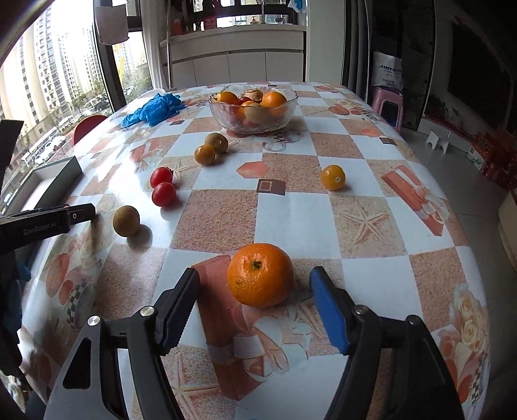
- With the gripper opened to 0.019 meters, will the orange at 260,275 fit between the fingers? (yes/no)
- No
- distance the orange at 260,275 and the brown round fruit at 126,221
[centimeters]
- Roughly 11.7 centimeters
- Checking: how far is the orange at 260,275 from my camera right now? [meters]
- Roughly 0.097 meters
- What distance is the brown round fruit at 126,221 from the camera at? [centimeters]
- Roughly 13.7 centimeters
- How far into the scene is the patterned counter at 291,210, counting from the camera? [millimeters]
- Roughly 161 millimeters
